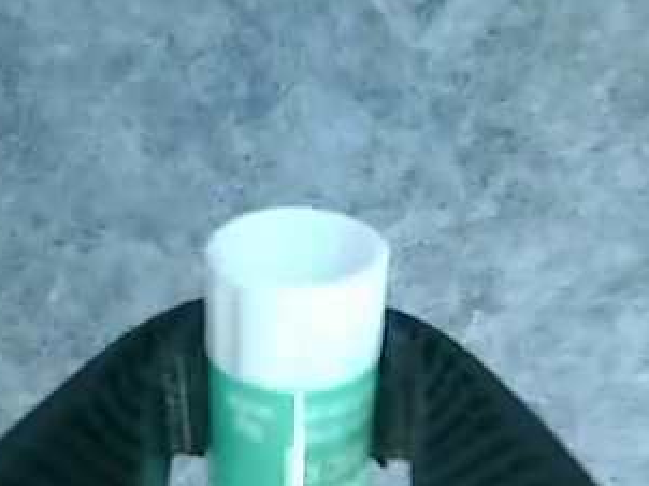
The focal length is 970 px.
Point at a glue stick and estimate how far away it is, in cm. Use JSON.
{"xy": [295, 274], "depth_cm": 11.1}
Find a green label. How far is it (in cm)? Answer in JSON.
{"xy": [291, 452], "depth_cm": 11.4}
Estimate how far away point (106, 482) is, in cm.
9.5
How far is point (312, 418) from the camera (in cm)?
11.3
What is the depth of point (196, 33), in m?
0.16
